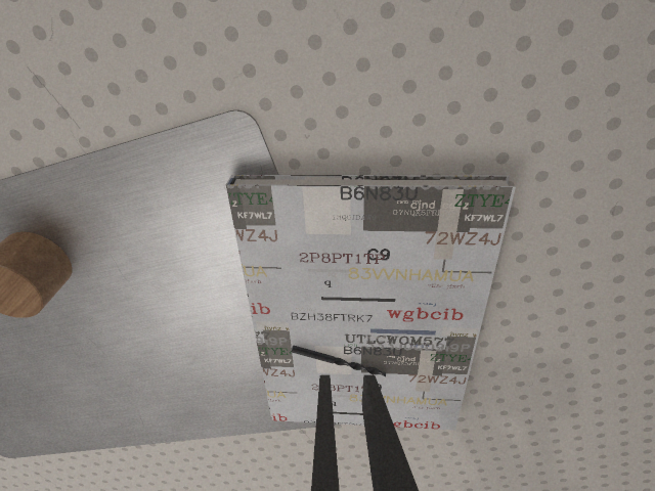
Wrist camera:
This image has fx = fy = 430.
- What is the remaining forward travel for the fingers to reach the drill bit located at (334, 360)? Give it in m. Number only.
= 0.137
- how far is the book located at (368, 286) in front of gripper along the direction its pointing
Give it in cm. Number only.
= 12.3
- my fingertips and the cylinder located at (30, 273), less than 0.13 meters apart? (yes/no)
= no
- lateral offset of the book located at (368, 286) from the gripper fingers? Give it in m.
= 0.023 to the right
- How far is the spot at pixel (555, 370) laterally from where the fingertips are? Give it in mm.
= 152 to the right
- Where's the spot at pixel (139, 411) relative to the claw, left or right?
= left
